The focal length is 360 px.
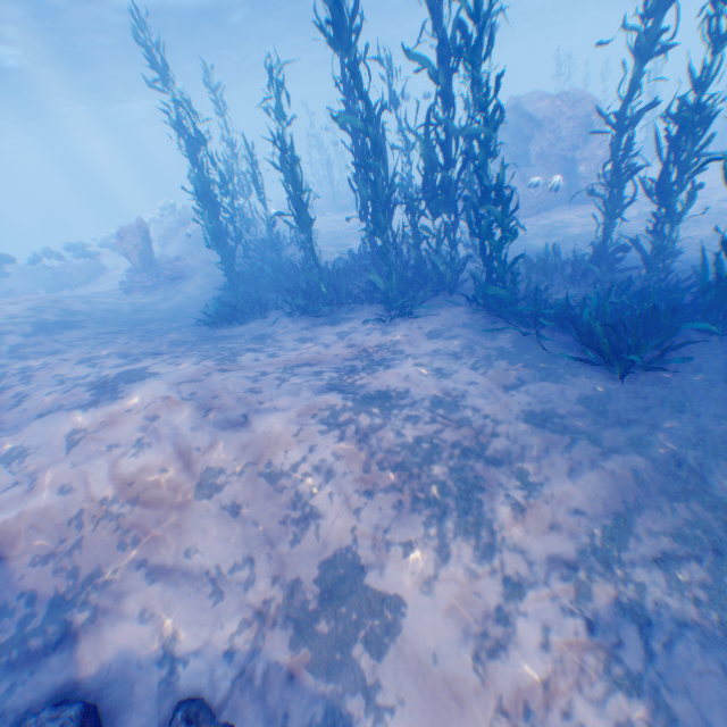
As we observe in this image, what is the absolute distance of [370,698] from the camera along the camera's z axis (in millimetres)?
3455

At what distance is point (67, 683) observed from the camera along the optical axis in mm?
3730

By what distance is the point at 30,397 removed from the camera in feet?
21.6

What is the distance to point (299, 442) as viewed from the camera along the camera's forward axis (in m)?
5.13

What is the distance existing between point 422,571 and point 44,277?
2924 cm

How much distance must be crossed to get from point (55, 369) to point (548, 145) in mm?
19230

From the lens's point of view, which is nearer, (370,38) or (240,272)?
(240,272)

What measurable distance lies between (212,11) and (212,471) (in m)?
30.1

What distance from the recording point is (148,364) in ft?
23.8

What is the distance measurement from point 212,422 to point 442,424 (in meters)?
3.38

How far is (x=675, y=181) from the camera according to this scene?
6.82 m

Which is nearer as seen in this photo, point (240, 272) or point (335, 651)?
point (335, 651)

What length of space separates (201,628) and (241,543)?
881mm

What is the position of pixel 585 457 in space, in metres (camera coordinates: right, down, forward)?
(2.91, 1.23, 4.76)

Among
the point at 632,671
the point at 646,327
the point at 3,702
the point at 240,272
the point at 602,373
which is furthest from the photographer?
the point at 240,272

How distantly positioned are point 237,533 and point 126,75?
41.8m

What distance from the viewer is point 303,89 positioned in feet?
168

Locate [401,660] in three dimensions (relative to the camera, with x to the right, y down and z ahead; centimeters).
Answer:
(38, 294, 359)

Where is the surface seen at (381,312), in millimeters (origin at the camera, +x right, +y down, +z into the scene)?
(463, -1329, 9555)

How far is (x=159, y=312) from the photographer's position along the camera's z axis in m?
12.6

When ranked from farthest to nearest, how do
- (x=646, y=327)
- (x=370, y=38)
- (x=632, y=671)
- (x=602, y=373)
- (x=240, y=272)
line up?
(x=370, y=38) → (x=240, y=272) → (x=646, y=327) → (x=602, y=373) → (x=632, y=671)

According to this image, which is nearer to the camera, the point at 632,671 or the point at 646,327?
the point at 632,671

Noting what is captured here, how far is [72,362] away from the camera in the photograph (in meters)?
7.80
